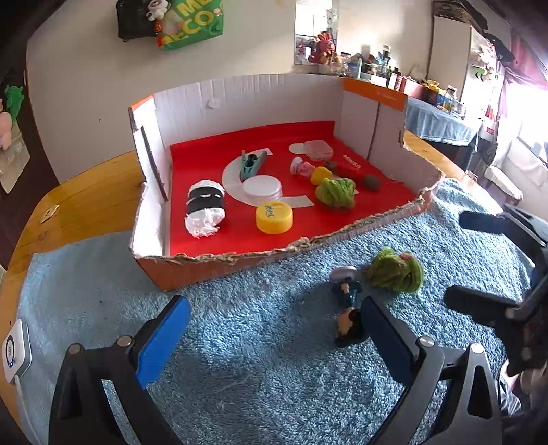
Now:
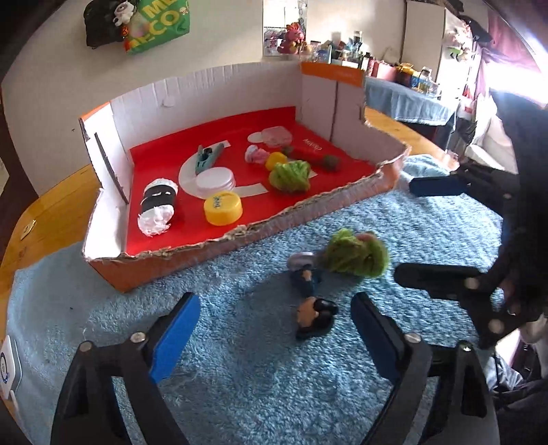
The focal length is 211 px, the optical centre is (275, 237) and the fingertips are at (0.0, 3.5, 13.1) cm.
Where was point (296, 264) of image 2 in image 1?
[338, 277]
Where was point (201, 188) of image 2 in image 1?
[249, 194]
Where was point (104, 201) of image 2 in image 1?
[148, 196]
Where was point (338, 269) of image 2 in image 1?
[380, 284]
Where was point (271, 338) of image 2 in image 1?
[317, 345]
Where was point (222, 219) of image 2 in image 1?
[274, 228]
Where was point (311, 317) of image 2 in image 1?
[347, 326]
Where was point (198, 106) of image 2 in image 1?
[242, 111]
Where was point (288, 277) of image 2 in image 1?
[331, 288]
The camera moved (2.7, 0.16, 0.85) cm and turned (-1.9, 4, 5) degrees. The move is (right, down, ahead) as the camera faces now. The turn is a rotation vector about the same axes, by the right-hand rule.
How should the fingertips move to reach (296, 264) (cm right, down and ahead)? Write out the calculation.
Match in image 1: (338, 277)
Lens distortion: too large to triangulate
Depth by eye ≈ 13.8 cm
Right of the camera = (x − centre x) × depth ÷ focal length = (296 − 275) × 13.8 ÷ 211 = 1.4 cm
Down from the camera = (y − centre y) × depth ÷ focal length = (264 − 237) × 13.8 ÷ 211 = 1.8 cm
From the fingertips = (right, down, depth) − fingertips = (1.4, 1.8, 13.8) − (0.0, 3.5, 13.1) = (1.4, -1.7, 0.7) cm
Is that point where the fingertips would close? maybe
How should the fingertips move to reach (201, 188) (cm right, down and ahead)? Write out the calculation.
Match in image 1: (249, 194)
Lens distortion: too large to triangulate
Depth by eye ≈ 18.1 cm
Right of the camera ≈ -6.7 cm
Down from the camera ≈ -4.5 cm
From the fingertips = (right, down, depth) − fingertips = (-6.7, -4.5, 18.1) − (0.0, 3.5, 13.1) = (-6.7, -8.0, 5.0) cm
Is that point where the fingertips would close? no
